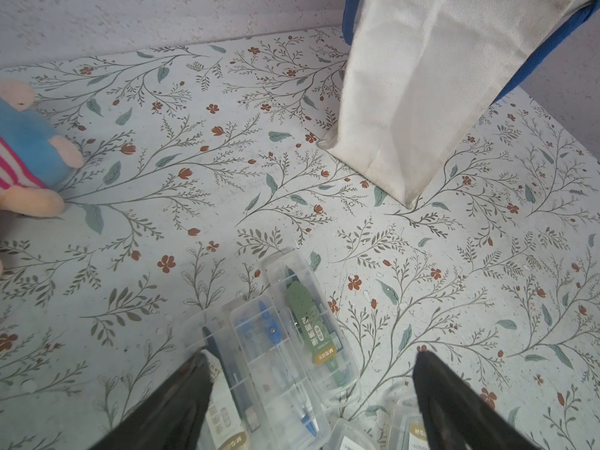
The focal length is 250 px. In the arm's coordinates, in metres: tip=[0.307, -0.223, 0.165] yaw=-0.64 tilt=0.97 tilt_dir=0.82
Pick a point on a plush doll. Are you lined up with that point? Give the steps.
Plush doll: pixel (26, 158)
Where the gripper would land if lowered straight down: (294, 366)
Error right in the picture ≈ -0.242 m
Error up in the picture ≈ 0.148 m
Picture right, in the arm's axes = (cos(yaw), sin(yaw)) = (cos(-0.64), sin(-0.64)) = (0.802, -0.597)
Picture up, in the arm's axes = (-sin(yaw), cos(yaw)) = (0.597, 0.802)
Move = error right × picture right + error up × picture up = -0.242 × (0.802, -0.597) + 0.148 × (0.597, 0.802) = (-0.106, 0.263) m
Goal = tip + move = (0.307, -0.223) + (-0.106, 0.263) = (0.201, 0.040) m
Distance to move = √((-0.106)² + 0.263²) = 0.284 m
Lined up (within 0.02 m)? 0.284 ≥ 0.02, so no
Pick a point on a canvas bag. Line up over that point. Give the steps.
Canvas bag: pixel (436, 55)
Where the gripper would land if lowered straight down: (294, 366)
Error right in the picture ≈ 0.102 m
Error up in the picture ≈ 0.220 m
Picture right, in the arm's axes = (cos(yaw), sin(yaw)) = (cos(-0.64), sin(-0.64)) = (0.802, -0.597)
Picture up, in the arm's axes = (-sin(yaw), cos(yaw)) = (0.597, 0.802)
Move = error right × picture right + error up × picture up = 0.102 × (0.802, -0.597) + 0.220 × (0.597, 0.802) = (0.213, 0.116) m
Goal = tip + move = (0.307, -0.223) + (0.213, 0.116) = (0.520, -0.107) m
Distance to move = √(0.213² + 0.116²) = 0.243 m
Lined up before the move (within 0.02 m)? 0.243 ≥ 0.02, so no
